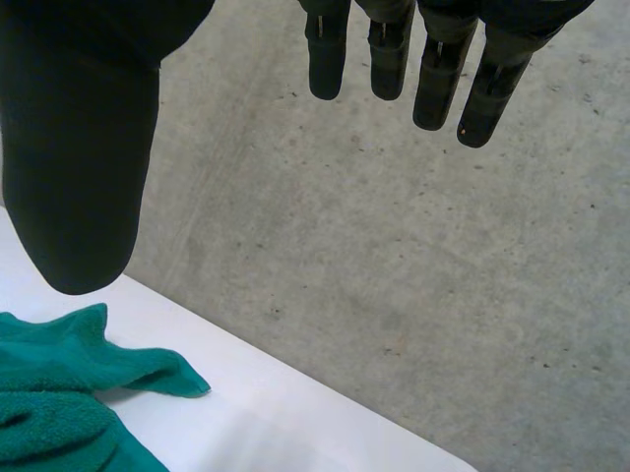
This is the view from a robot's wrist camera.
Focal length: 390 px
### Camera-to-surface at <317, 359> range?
approximately 68.0 centimeters

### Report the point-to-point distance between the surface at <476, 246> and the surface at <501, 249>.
approximately 3.8 centimeters

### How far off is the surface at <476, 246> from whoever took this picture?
approximately 62.0 centimeters

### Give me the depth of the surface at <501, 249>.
approximately 61.5 centimeters

